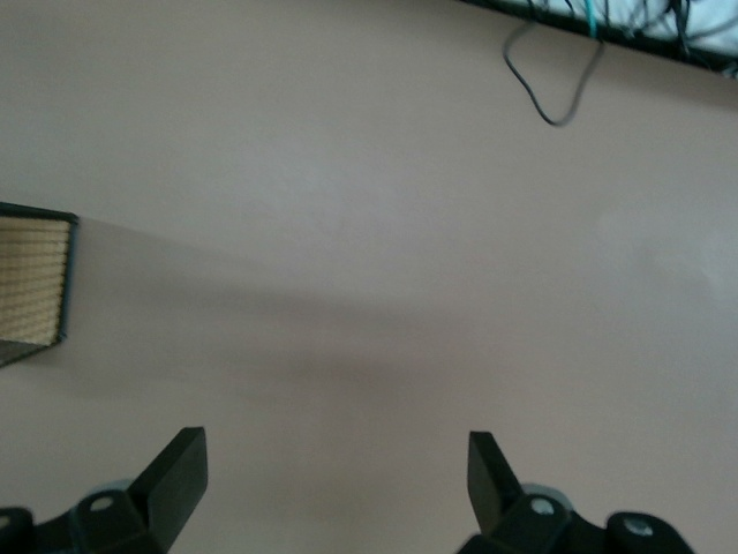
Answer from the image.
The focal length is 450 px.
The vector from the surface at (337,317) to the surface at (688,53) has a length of 0.589 meters.
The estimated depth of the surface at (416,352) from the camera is 0.607 meters.
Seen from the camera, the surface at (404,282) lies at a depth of 0.594 meters.
